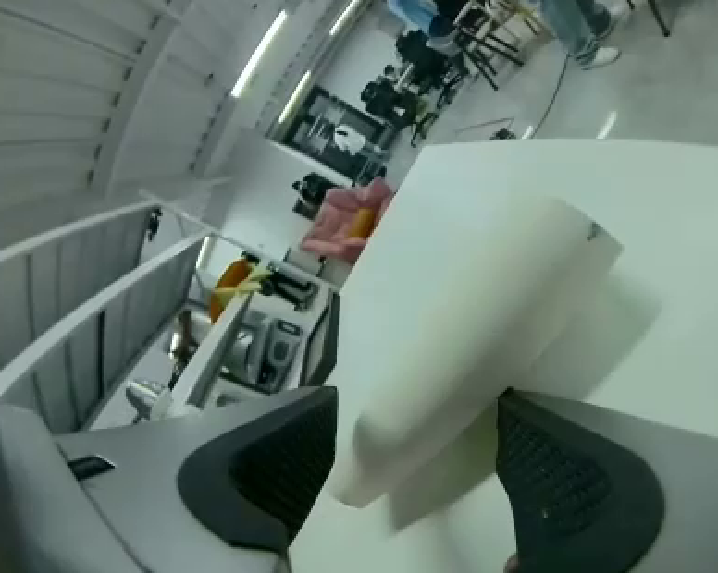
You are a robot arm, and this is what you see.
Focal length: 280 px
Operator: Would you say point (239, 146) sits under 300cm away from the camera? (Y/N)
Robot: N
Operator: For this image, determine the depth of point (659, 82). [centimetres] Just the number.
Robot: 52.0
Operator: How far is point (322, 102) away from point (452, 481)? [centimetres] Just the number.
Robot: 571.6
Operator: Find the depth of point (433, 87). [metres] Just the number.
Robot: 3.267
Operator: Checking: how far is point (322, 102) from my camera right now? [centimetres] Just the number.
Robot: 459.0
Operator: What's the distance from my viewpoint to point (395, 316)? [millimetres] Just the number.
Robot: 246
